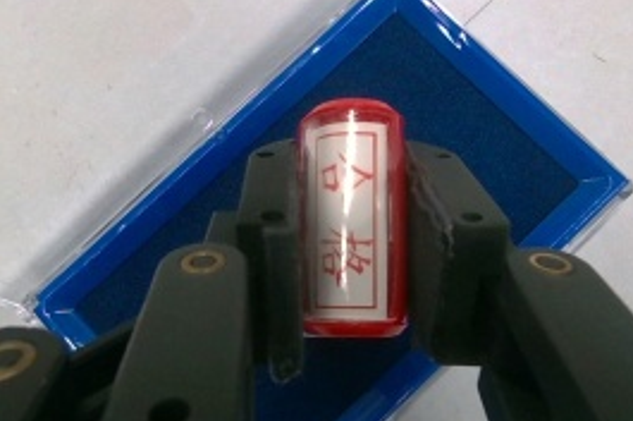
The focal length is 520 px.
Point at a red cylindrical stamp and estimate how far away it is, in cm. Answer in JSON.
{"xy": [352, 185], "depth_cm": 10.2}
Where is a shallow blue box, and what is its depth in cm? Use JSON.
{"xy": [395, 53], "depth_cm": 13.7}
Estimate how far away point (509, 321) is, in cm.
7.7
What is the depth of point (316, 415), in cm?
12.6
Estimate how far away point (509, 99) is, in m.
0.13
